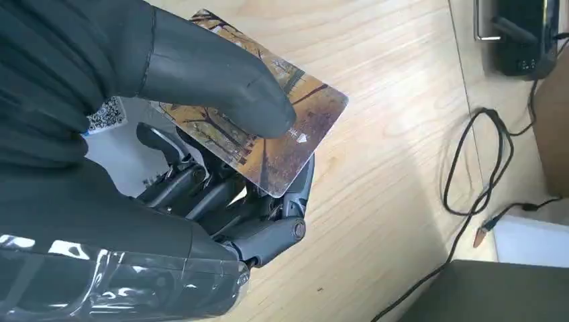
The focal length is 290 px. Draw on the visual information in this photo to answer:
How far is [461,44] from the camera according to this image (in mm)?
375

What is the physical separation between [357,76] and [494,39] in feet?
0.90

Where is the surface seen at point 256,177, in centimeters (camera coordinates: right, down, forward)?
(-1.2, 0.6, 12.0)

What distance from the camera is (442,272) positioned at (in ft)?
1.26

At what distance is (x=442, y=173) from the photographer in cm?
37.8

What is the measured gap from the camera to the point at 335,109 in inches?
5.08

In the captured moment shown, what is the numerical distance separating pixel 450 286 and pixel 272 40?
1.144 feet

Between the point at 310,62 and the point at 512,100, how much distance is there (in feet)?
1.33

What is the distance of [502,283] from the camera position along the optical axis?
12.17 inches

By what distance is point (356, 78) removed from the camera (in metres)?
0.29

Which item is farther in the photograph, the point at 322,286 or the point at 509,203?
the point at 509,203

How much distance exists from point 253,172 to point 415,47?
0.964 feet

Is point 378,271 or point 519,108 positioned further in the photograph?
point 519,108

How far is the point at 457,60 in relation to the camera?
374 mm

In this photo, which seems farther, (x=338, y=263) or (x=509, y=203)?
(x=509, y=203)

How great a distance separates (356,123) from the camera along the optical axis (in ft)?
0.96

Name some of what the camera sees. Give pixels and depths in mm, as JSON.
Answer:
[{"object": "card", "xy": [310, 124], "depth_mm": 126}, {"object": "QR label", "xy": [107, 114], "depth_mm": 177}]

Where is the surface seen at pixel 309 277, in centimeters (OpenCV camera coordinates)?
(2.4, 11.0, 27.8)
